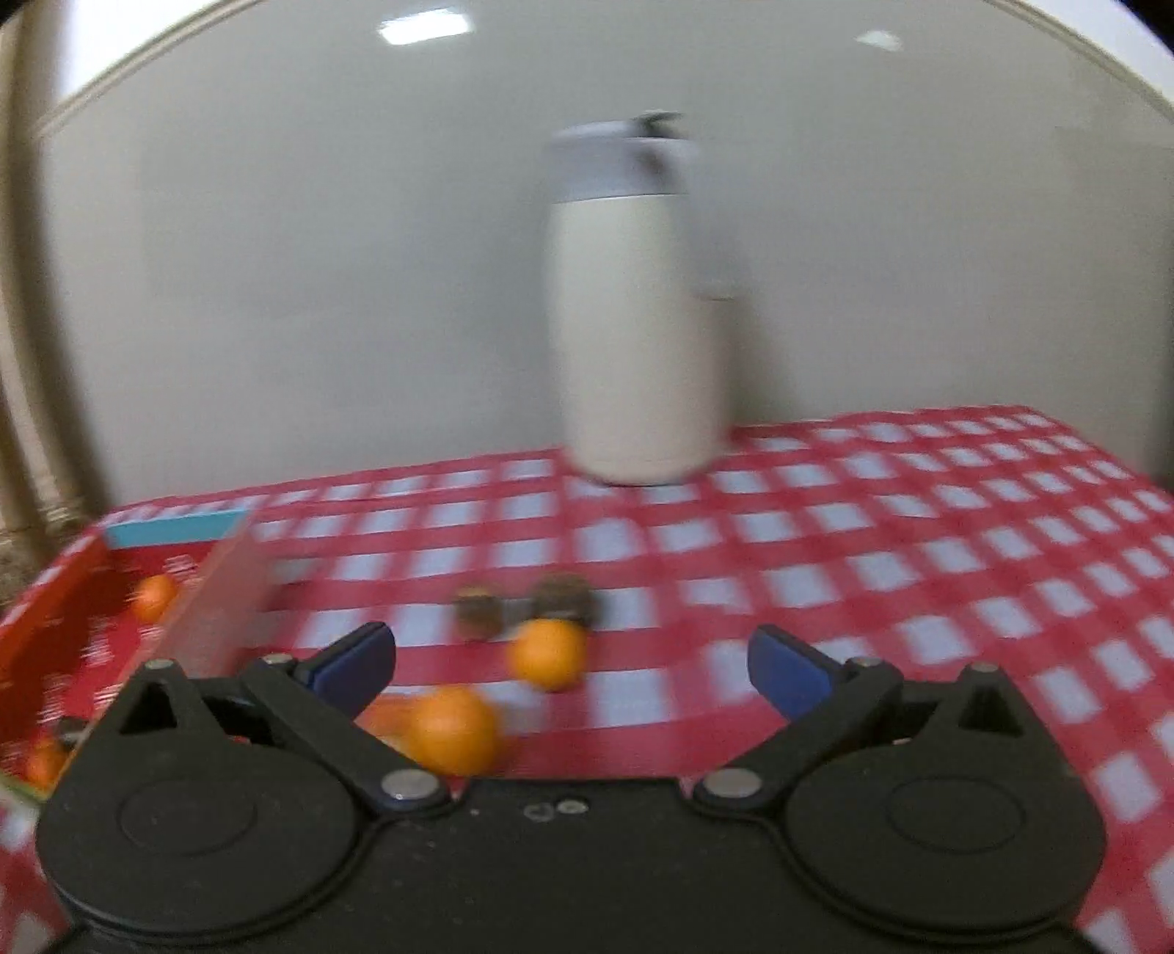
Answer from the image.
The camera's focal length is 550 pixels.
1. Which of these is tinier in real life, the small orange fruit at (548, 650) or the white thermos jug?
The small orange fruit
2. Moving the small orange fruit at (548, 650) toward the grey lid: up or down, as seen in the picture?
Up
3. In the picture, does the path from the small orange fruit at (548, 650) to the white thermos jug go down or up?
Up
